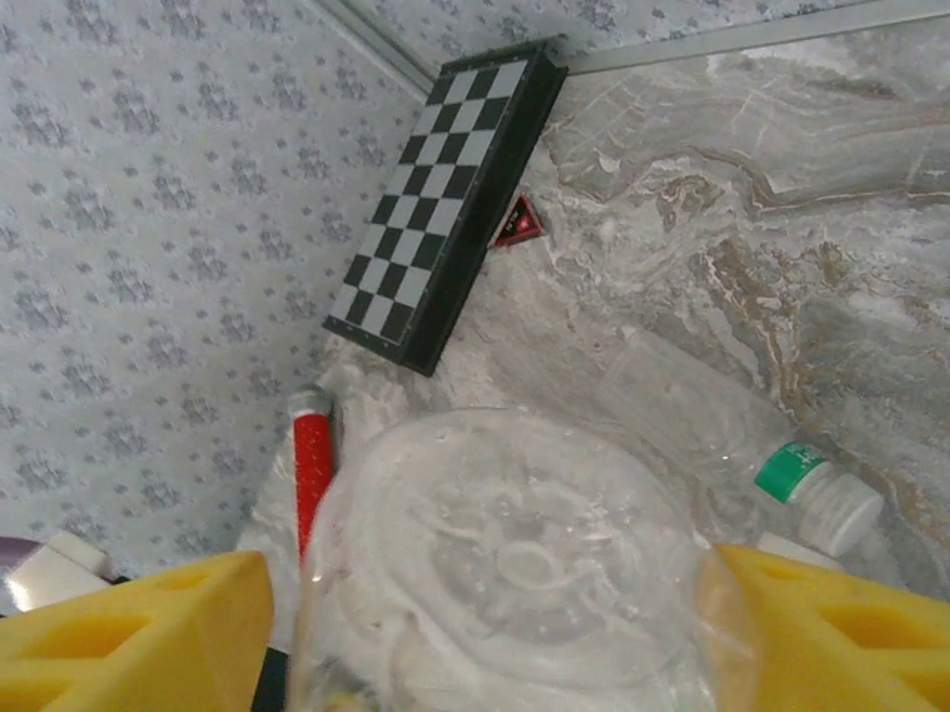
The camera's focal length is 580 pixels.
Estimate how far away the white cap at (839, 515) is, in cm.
28.3
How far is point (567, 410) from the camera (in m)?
0.464
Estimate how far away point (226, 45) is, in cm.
65.1
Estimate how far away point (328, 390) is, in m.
0.718
